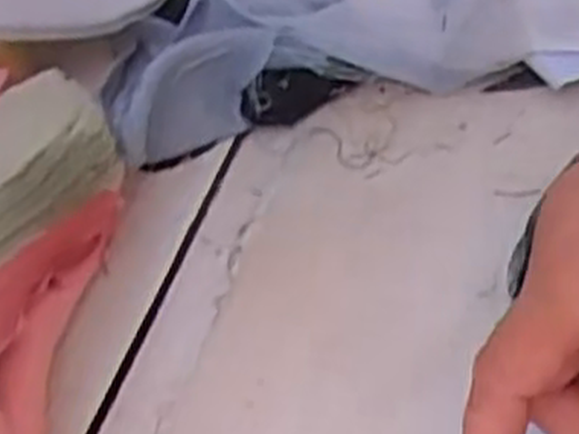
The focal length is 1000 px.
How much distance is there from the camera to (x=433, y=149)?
400 millimetres

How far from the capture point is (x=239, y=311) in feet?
1.224

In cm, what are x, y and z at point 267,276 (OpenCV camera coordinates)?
(-0.6, 2.1, 38.0)

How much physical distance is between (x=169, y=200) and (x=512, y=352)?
0.197m

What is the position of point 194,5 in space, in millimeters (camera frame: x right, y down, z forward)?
(-39, -91, 443)

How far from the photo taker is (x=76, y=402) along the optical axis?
14.37 inches

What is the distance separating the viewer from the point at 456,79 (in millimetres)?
411

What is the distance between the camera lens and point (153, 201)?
0.410 meters

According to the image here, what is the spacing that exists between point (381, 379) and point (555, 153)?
0.374 ft

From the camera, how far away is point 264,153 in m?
0.416

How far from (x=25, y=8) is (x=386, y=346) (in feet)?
0.691

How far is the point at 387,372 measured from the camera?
0.346 metres

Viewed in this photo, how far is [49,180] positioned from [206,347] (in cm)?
7.6

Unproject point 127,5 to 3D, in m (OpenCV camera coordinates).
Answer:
(-0.071, -0.096, 0.475)

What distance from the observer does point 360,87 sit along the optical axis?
42.0cm

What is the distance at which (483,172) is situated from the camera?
388mm
